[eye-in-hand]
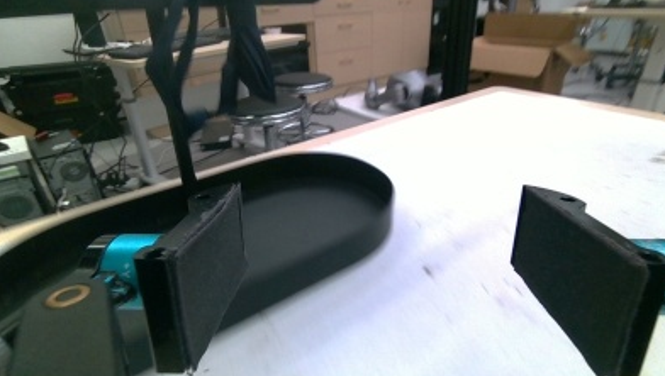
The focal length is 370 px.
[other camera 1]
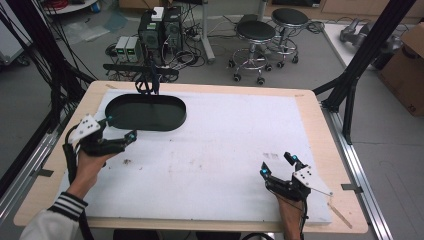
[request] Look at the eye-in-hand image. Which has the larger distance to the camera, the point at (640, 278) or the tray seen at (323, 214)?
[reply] Checking the point at (640, 278) against the tray seen at (323, 214), the farther from the camera turns out to be the tray seen at (323, 214).
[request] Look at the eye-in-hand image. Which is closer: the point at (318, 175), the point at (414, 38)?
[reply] Out of the point at (318, 175) and the point at (414, 38), closest to the camera is the point at (318, 175).
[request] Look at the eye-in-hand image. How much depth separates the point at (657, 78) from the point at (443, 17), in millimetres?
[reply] The range offset of the point at (443, 17) beyond the point at (657, 78) is 1885 millimeters.
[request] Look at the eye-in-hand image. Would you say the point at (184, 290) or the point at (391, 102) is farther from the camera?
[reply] When the point at (184, 290) and the point at (391, 102) are compared by camera distance, the farther is the point at (391, 102).
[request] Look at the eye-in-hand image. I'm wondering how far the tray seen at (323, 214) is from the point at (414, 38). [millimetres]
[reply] Measured in 3D, the distance from the point at (414, 38) to the tray seen at (323, 214) is 3542 millimeters.
